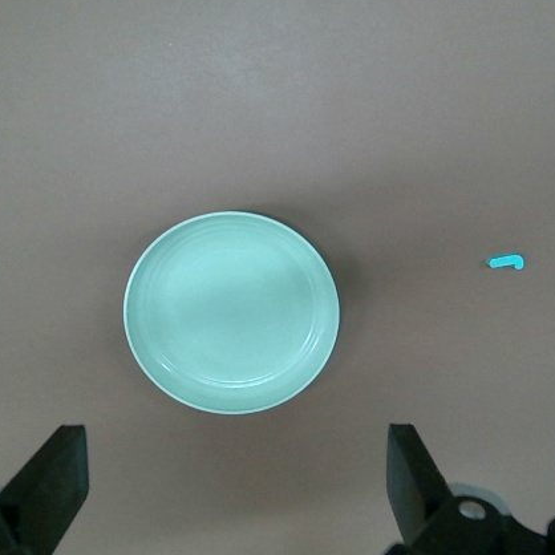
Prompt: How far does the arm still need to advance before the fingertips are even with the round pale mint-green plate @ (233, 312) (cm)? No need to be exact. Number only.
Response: 33

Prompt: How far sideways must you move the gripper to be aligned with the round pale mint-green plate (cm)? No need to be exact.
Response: 3 to the left

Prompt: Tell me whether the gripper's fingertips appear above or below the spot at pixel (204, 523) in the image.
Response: above

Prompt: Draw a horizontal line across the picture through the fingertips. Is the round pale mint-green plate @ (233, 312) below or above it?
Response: above

